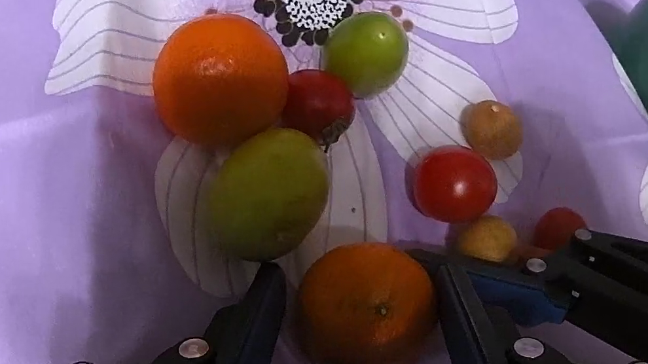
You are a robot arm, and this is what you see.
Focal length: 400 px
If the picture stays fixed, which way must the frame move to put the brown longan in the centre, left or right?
right
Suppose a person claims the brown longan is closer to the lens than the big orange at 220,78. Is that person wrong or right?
wrong
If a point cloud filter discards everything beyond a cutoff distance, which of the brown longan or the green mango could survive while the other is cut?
the green mango
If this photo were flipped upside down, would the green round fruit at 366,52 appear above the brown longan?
no
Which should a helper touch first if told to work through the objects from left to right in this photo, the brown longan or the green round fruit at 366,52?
the green round fruit
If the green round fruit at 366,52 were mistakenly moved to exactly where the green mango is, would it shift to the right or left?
left
